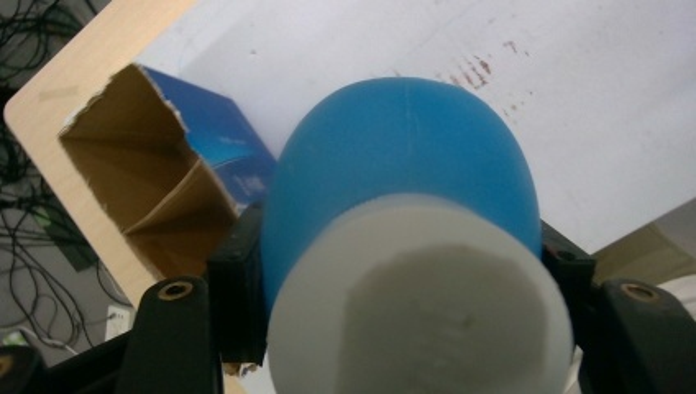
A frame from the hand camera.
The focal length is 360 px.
Need to know if the white cap at (x=419, y=314) is further from the camera than point (x=611, y=91). (Y/N) -> N.
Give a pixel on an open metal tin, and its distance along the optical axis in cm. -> Open metal tin not found.
